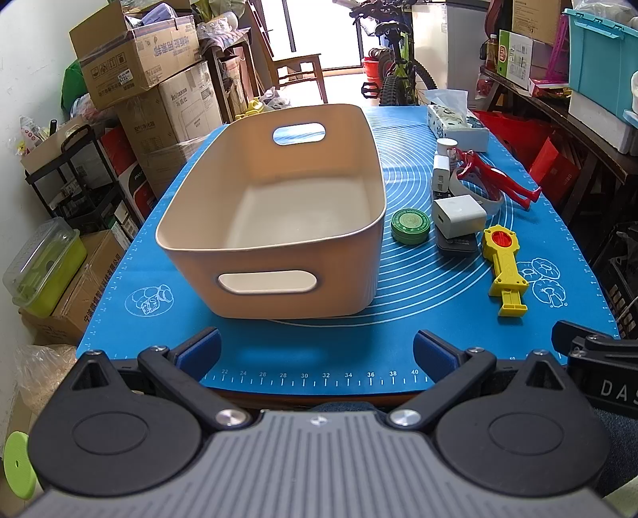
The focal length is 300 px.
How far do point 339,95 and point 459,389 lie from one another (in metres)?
2.608

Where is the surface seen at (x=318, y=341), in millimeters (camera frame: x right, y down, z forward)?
(-2, 78, 278)

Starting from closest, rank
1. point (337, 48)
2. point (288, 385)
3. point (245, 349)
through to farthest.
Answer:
point (288, 385), point (245, 349), point (337, 48)

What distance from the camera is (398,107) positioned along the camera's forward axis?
681 millimetres

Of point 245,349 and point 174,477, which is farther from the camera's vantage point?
point 245,349

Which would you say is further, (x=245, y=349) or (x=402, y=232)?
(x=402, y=232)

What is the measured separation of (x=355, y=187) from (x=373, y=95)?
941 mm

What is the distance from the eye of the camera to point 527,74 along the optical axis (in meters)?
0.733

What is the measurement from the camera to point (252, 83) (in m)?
1.814

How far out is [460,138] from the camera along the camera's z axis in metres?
0.470

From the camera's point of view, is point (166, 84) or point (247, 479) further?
point (166, 84)

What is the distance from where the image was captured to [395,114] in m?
0.645

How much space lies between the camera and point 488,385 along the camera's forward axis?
0.082 metres

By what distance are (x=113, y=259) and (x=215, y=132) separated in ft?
2.059

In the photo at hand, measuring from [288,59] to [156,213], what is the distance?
5.970 feet

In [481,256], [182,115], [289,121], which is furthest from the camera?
[182,115]

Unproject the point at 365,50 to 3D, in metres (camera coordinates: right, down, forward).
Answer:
(0.486, -2.297, 2.644)

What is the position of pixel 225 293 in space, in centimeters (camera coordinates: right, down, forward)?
(-8.5, 3.0, 25.6)

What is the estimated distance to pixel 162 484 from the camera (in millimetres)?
35

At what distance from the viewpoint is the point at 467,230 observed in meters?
0.304

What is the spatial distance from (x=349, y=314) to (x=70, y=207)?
1240 mm

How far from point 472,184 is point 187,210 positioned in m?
0.409

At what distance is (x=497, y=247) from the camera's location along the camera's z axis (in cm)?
29.3
